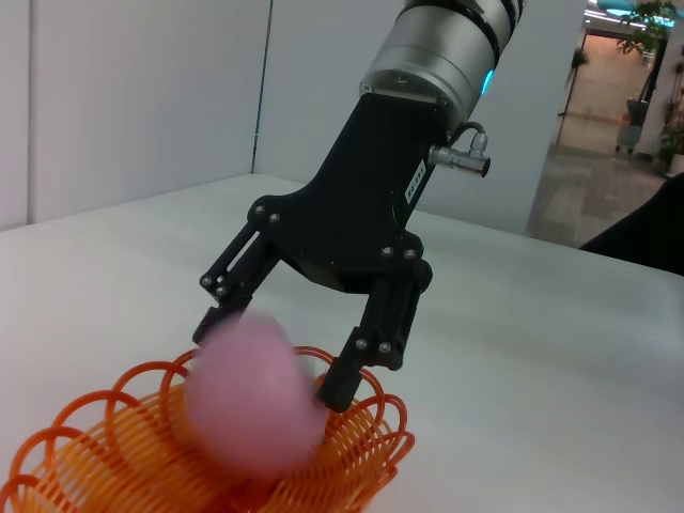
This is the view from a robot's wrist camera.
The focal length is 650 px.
**How far away from the viewer does pixel column 603, row 445 sit (mm)?**
363 mm.

**Which object, pixel column 609, row 123 or pixel column 261, row 28, has more distance to the camera?**
Pixel column 609, row 123.

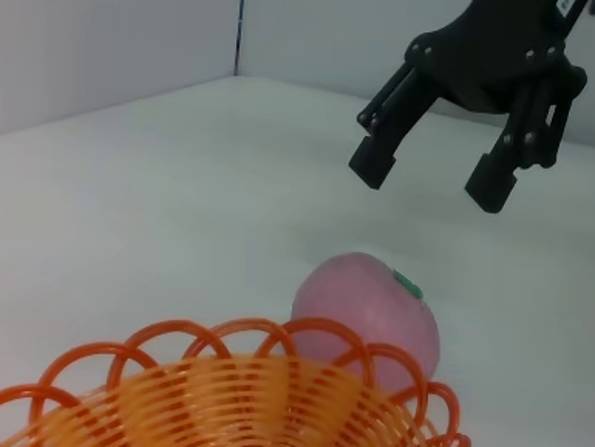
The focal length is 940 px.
**How far away from the viewer does pixel column 431, row 8 sit (mm)?**
798 mm.

**Which object, pixel column 220, row 132 or pixel column 223, row 282, has more distance to the camera?**
Pixel column 220, row 132.

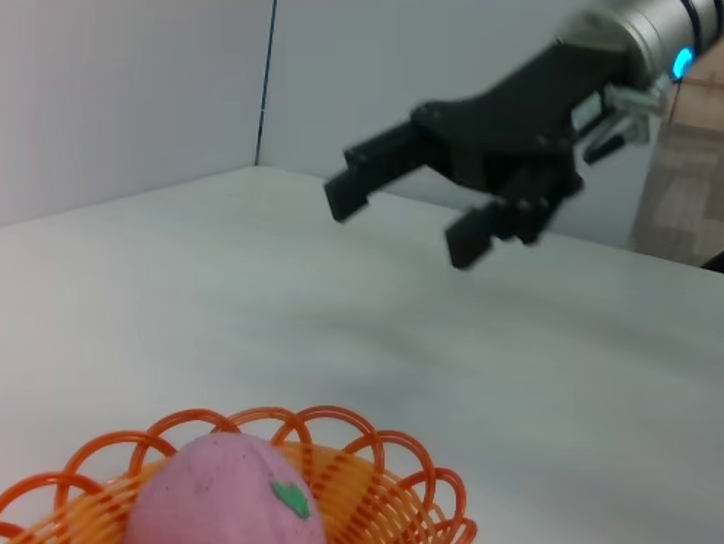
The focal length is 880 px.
**How far away from the viewer does pixel column 223, row 150 sit (mm)?**
815 mm.

**Which object, pixel column 488, row 479 or pixel column 500, row 18, has more distance to the camera?**
Pixel column 500, row 18.

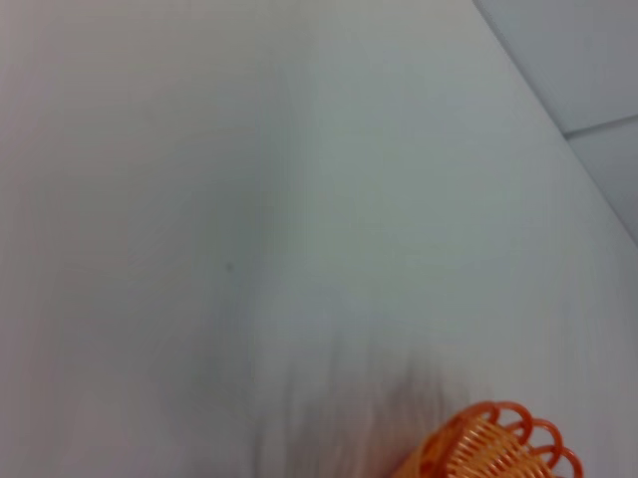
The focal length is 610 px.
**How far away from the viewer does pixel column 564, row 423 sit (mm)?**
402 mm.

**Which object, pixel column 83, row 169 or pixel column 358, row 351, has more distance to the camera?**
Pixel column 358, row 351.

